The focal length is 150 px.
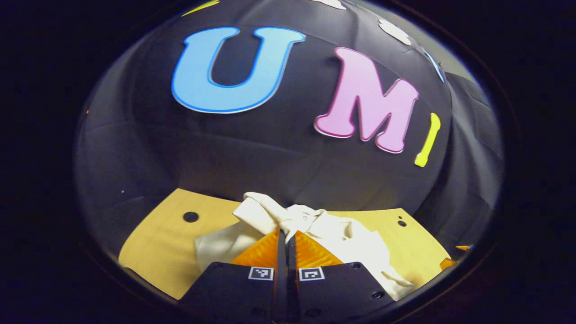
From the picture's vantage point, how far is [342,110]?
31.2cm

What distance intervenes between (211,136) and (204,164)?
103mm

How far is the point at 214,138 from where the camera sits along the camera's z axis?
1.097ft

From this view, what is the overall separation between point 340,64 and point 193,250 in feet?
2.102

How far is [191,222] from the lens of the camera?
33.8 cm

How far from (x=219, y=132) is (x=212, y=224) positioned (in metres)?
0.307

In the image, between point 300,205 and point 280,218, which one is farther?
point 300,205

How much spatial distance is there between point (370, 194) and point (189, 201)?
27.01 inches

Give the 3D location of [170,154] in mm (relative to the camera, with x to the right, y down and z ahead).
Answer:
(-367, -39, 338)

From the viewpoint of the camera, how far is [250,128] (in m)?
0.329

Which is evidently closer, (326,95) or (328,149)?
(326,95)

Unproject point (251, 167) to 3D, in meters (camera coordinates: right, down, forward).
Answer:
(-0.100, 0.006, 0.392)

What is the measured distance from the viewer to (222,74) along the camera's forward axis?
0.783 feet

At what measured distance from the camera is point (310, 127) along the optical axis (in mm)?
337

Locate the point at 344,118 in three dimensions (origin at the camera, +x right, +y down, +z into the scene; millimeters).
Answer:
(143, -134, 323)

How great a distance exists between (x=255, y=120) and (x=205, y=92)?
0.491ft

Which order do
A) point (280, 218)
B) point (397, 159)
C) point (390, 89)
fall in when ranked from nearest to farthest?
point (280, 218) → point (390, 89) → point (397, 159)

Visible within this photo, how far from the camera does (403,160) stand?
0.413 meters

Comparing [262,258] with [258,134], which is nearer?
[262,258]

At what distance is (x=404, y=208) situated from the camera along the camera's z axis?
0.592m

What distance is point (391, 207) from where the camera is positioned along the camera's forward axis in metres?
0.562

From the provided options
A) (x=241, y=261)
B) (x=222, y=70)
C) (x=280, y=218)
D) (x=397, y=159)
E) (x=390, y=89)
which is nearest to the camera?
(x=241, y=261)

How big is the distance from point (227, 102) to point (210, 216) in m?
0.385
